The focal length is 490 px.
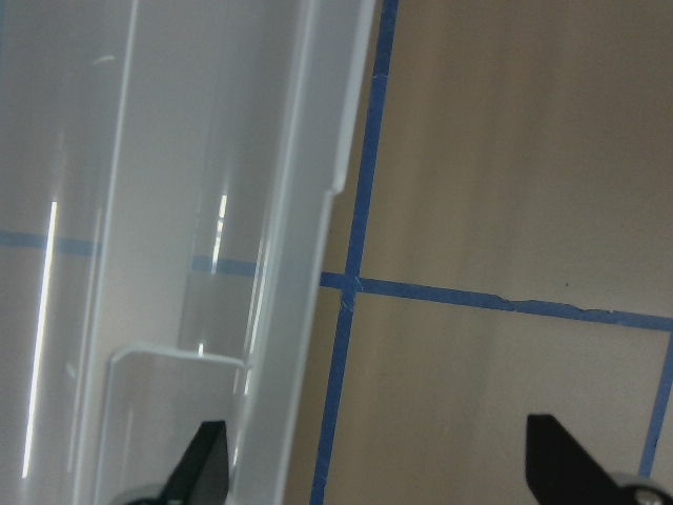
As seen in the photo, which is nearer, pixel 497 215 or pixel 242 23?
pixel 242 23

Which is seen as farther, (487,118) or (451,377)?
(451,377)

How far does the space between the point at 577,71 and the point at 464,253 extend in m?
0.140

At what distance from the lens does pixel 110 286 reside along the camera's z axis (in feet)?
1.056

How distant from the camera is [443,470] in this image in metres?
0.353

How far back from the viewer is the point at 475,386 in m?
0.346

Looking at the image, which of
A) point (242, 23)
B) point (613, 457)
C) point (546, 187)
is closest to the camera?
point (242, 23)

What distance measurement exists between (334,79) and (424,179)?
0.087 metres

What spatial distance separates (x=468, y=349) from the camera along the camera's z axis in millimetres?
342

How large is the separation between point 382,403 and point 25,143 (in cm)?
28.9

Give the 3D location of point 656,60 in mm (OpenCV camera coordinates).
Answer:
(212, -128, 324)

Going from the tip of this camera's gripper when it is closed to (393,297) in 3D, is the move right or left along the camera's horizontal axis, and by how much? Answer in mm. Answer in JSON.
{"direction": "right", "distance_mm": 26}

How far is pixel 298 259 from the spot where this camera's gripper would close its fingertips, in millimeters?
179

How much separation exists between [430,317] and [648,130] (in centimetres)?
19.4

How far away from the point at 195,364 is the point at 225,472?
0.201 metres

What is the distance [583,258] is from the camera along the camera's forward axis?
33.9cm

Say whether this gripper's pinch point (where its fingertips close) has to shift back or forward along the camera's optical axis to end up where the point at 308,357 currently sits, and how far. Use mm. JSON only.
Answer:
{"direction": "forward", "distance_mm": 176}

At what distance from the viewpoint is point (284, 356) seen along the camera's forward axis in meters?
0.335

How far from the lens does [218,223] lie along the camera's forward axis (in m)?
0.321

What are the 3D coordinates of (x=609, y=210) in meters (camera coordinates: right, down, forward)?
(0.186, -0.029, 0.335)

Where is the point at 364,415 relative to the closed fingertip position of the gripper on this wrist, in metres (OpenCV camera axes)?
(0.006, 0.057, 0.184)

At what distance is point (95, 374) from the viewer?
1.079 feet

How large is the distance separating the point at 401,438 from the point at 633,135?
26.3 cm

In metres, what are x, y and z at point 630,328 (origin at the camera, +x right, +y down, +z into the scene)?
(0.208, 0.054, 0.348)

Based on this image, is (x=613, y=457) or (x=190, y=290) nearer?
(x=190, y=290)

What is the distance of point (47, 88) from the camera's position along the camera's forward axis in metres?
0.303

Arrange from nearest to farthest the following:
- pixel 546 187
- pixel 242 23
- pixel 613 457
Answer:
pixel 242 23
pixel 546 187
pixel 613 457
